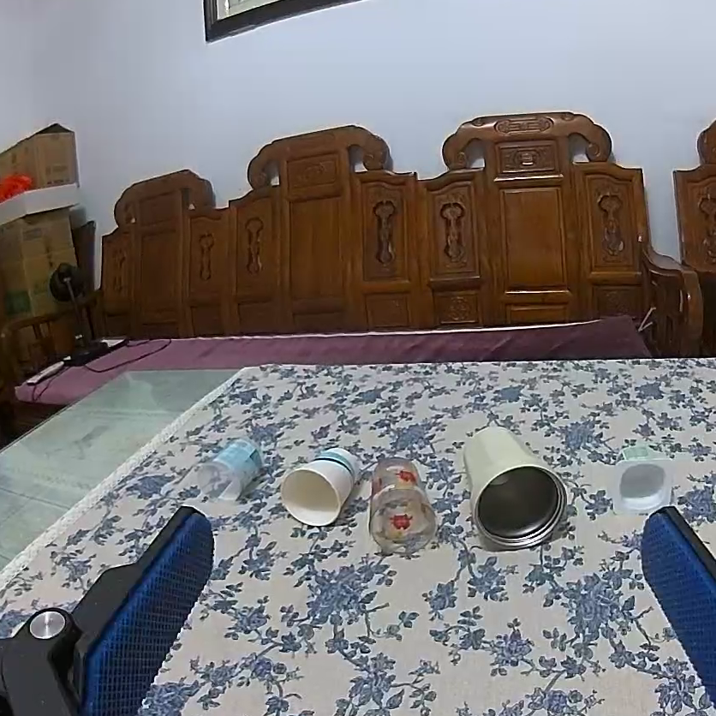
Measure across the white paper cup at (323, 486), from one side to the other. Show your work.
Actual span ~ 6.7 cm
Edge pixels: (291, 470), (346, 498)
Apparent span = sqrt((346 - 291)**2 + (498 - 470)**2) = 62 px
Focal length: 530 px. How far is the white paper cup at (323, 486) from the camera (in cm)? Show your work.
Depth = focal length * actual span / apparent span = 530 * 6.7 / 62 = 57.3 cm
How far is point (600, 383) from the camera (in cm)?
84.1
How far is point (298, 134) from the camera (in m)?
1.665
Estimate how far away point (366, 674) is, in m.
0.360
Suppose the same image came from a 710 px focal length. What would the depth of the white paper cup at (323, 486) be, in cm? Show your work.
Depth = focal length * actual span / apparent span = 710 * 6.7 / 62 = 76.7 cm
